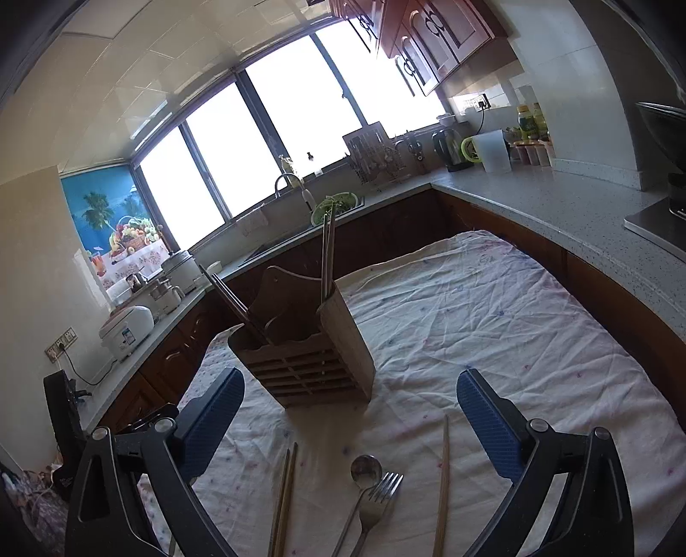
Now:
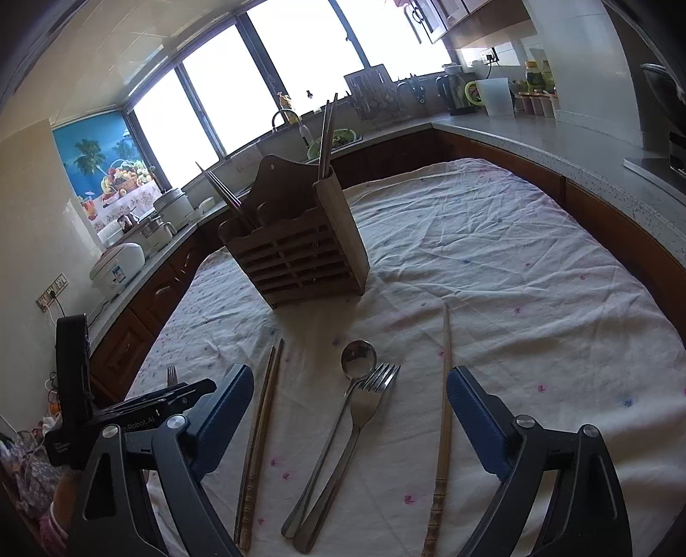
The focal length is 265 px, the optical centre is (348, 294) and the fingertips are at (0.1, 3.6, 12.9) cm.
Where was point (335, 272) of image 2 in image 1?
[342, 385]
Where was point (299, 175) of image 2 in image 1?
[303, 288]
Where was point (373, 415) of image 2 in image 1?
[379, 521]
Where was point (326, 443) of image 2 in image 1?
[339, 540]
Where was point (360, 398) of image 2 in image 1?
[368, 507]
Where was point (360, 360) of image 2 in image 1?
[367, 475]
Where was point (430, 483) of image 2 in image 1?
out of view
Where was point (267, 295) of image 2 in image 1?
[279, 398]
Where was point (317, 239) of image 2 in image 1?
[323, 359]
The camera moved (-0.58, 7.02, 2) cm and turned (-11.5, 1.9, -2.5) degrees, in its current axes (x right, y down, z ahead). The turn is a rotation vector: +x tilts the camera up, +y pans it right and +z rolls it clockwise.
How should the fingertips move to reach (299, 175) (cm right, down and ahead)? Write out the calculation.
In image 1: (303, 288)
Lens distortion: too large to triangulate
Depth by eye ≈ 29.0 cm
Right of the camera ≈ -5.8 cm
Down from the camera ≈ -14.2 cm
From the fingertips = (right, down, depth) − fingertips = (-5.8, -14.2, 29.0) − (0.1, 3.6, 12.9) = (-5.9, -17.8, 16.1) cm
Would closing now pinch that exact spot? no
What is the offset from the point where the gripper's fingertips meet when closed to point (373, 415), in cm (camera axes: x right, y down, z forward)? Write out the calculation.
In image 1: (379, 521)
Lens distortion: too large to triangulate
Depth by eye ≈ 18.2 cm
Right of the camera ≈ 1.8 cm
Down from the camera ≈ 9.1 cm
From the fingertips = (right, down, depth) − fingertips = (1.8, 9.1, 18.2) − (0.1, 3.6, 12.9) = (1.7, 5.5, 5.3) cm
Would closing now pinch that exact spot? no
